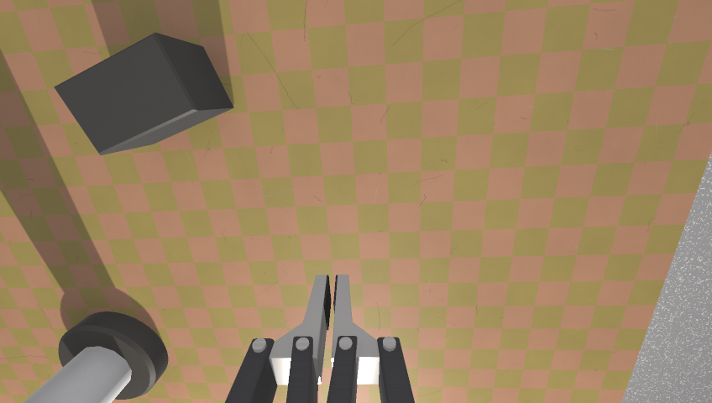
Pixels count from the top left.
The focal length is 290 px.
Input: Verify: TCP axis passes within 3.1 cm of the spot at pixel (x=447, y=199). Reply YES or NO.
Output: NO
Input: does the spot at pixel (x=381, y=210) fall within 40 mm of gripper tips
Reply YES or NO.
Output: NO
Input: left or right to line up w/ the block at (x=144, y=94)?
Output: Left
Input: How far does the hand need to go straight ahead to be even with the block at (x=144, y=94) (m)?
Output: 0.063 m
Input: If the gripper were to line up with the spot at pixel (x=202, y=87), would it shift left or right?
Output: Left
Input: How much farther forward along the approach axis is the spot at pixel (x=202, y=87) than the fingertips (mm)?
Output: 80 mm
